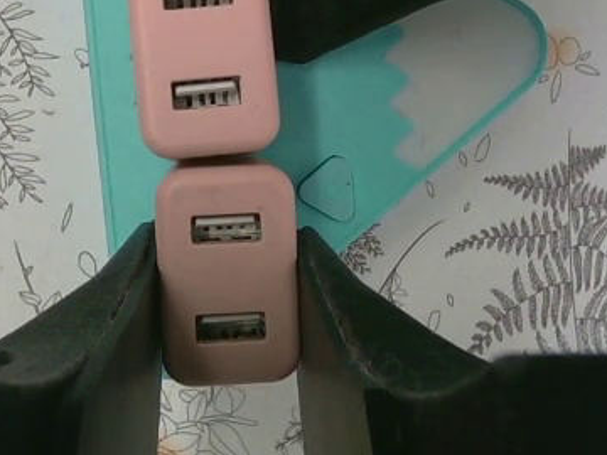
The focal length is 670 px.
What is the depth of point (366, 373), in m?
0.07
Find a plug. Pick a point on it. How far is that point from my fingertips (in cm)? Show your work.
Where the fingertips would meet: pixel (233, 241), depth ~ 14.9 cm
Plug: pixel (225, 216), depth ~ 12.0 cm
Ahead = object depth - fingertip depth = 12.0 - 14.9 = -2.9 cm
Right of the fingertips ~ -0.1 cm
Down from the fingertips ~ -0.8 cm
Total distance = sqrt(ahead**2 + right**2 + down**2) = sqrt((-2.9)**2 + (-0.1)**2 + (-0.8)**2) = 3.0 cm
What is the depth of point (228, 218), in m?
0.12
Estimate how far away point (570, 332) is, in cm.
22.9
